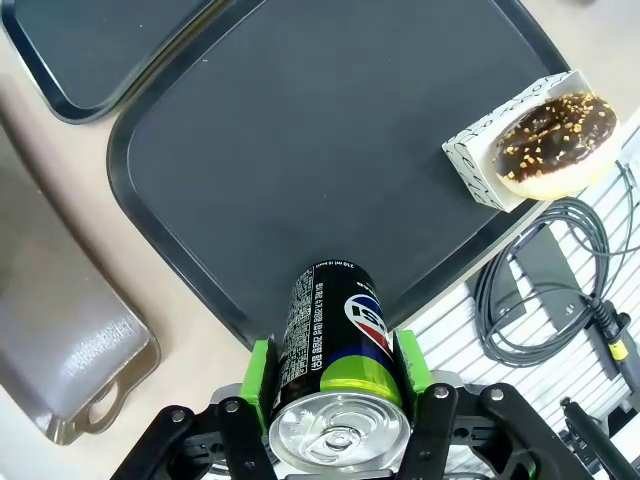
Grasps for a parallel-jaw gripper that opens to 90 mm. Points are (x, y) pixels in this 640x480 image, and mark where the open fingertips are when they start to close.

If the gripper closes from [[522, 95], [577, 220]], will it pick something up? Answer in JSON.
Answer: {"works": true}

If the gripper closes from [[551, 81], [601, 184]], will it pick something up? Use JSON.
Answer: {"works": true}

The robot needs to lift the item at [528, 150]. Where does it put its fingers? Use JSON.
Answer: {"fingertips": [[570, 63], [616, 165]]}

